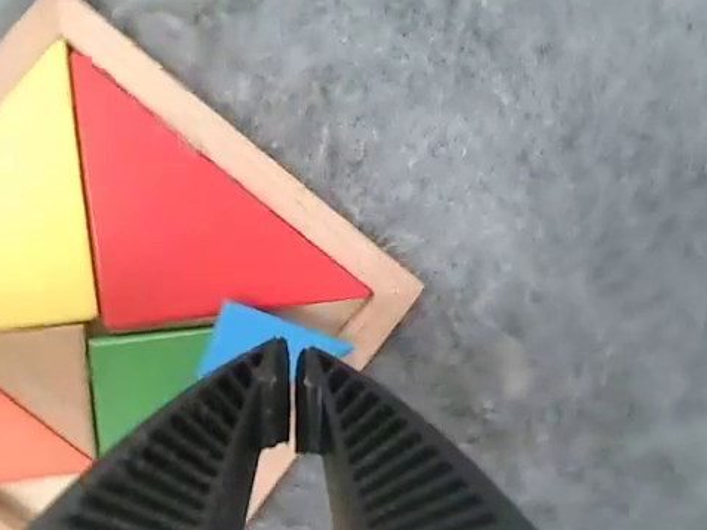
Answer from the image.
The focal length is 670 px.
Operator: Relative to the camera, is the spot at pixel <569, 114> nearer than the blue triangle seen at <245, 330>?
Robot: No.
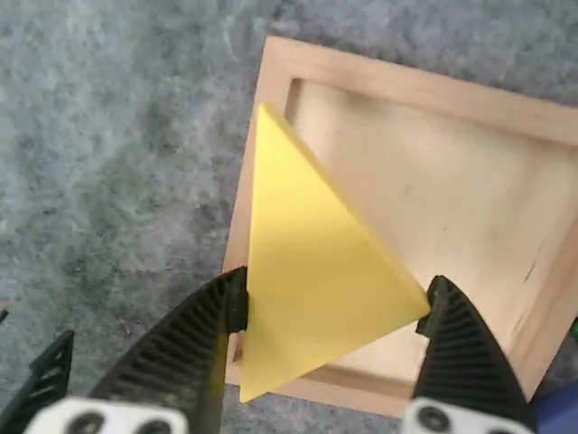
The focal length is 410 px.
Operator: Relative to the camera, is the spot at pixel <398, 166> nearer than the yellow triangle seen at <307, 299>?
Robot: No.
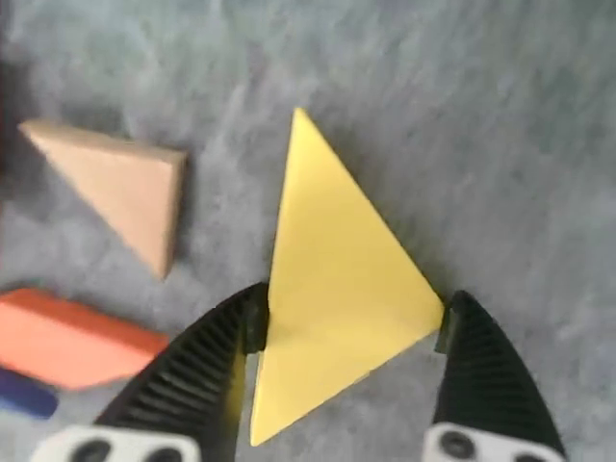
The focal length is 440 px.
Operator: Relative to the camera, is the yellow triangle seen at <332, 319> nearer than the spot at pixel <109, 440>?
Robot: No.
